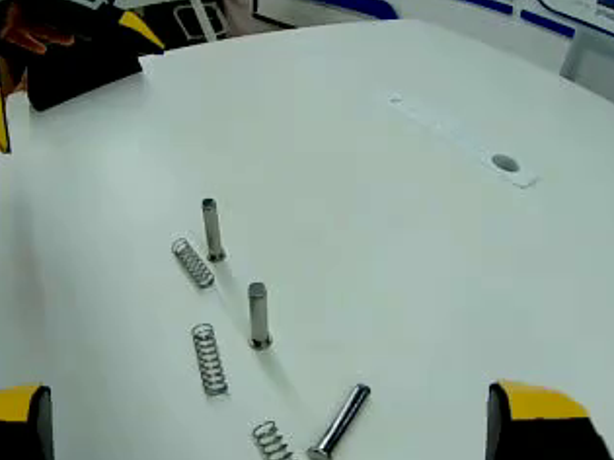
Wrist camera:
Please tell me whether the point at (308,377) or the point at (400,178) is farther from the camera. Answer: The point at (400,178).
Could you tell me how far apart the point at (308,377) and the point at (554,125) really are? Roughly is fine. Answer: 614 millimetres.
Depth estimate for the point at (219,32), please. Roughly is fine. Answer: 2389 millimetres.
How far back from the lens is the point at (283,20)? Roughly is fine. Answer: 3796 millimetres.
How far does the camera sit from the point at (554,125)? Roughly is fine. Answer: 608 millimetres.
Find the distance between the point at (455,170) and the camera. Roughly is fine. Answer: 473 millimetres.
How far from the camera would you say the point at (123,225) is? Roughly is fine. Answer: 374 millimetres.
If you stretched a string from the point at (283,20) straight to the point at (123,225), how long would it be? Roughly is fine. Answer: 4027 millimetres.
